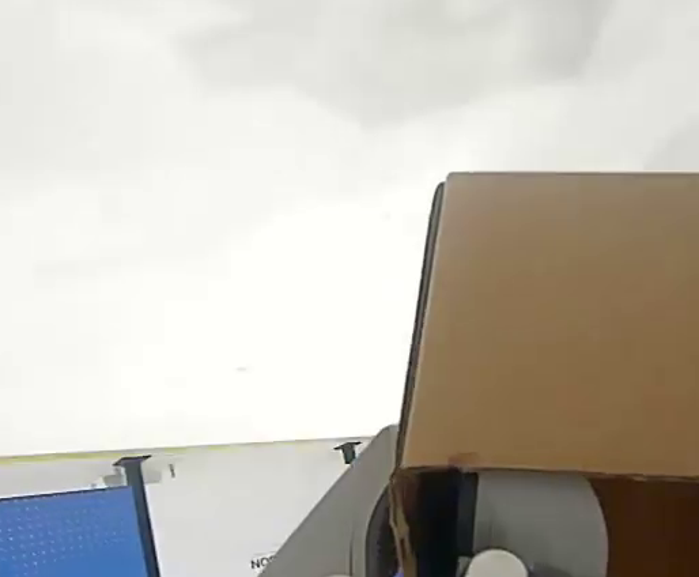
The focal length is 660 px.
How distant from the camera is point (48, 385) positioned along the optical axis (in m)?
0.382

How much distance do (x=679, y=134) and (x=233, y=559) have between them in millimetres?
3734

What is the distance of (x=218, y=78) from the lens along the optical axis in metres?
0.205

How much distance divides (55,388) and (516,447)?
361mm

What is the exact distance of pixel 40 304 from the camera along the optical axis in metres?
0.300

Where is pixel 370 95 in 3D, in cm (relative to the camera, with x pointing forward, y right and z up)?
(22.5, 0.9, 6.0)

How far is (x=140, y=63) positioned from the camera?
0.195 m

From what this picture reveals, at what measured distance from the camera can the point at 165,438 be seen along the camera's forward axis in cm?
53.2

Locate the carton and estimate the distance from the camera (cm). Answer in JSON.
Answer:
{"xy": [680, 334], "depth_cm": 10.0}

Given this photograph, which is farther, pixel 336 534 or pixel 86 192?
pixel 86 192

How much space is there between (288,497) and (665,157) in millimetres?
4056

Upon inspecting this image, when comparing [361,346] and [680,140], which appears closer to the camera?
[680,140]

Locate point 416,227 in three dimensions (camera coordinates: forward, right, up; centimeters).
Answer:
(31.2, 3.5, 2.7)

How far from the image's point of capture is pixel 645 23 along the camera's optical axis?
0.716 ft

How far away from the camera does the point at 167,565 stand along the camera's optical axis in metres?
3.295

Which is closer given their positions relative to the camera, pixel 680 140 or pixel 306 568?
pixel 306 568

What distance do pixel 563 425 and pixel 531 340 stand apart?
1.9 centimetres

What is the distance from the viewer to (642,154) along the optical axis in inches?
11.39
